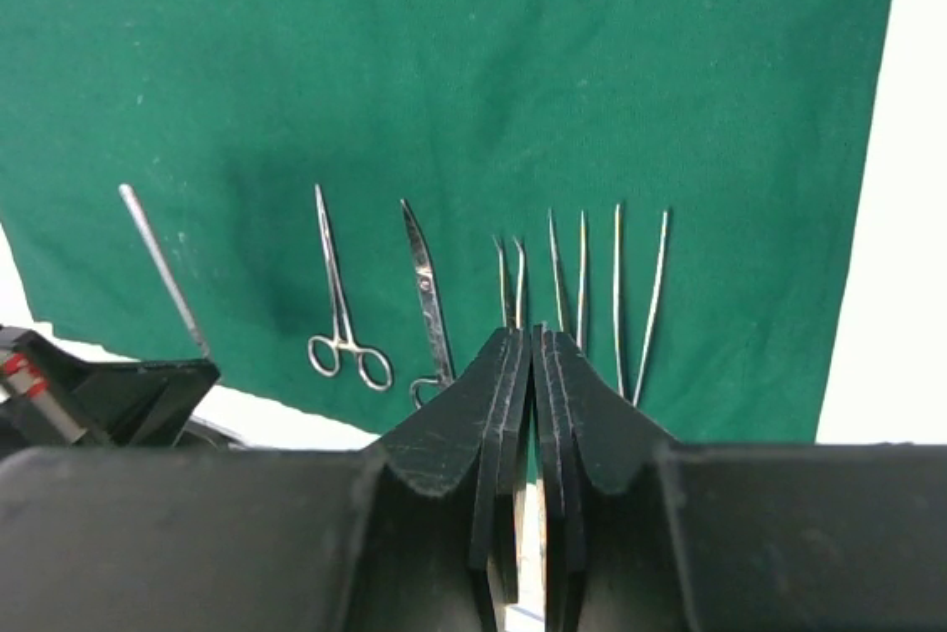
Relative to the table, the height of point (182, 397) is 2.9 inches.
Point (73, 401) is 5.1 inches above the table.
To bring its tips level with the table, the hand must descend 5.5 inches.
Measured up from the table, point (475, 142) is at 0.0 inches.
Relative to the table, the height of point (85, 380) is 4.6 inches.
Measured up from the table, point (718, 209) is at 0.0 inches.
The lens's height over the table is 10.0 inches.
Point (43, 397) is 5.5 inches above the table.
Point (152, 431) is 3.7 inches above the table.
